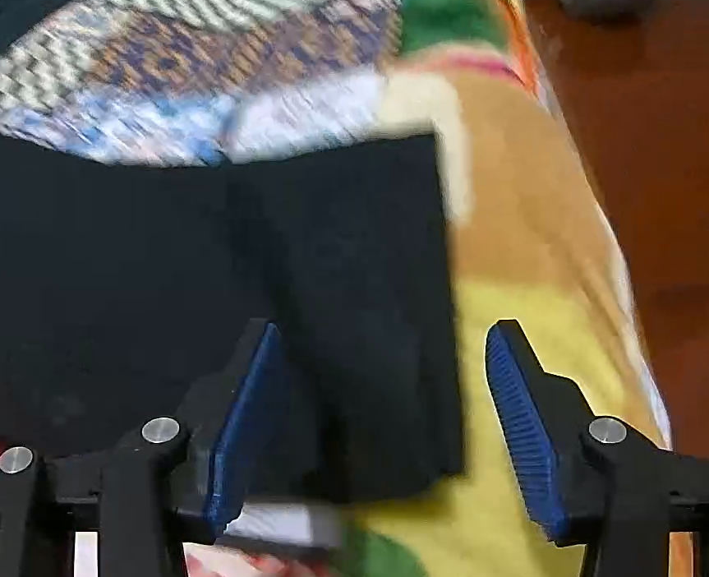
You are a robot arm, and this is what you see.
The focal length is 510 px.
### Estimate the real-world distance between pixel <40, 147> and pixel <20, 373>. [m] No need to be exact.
Around 0.18 m.

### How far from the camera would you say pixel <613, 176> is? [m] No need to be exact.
About 0.98 m.

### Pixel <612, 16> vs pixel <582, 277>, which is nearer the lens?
Should be pixel <582, 277>.

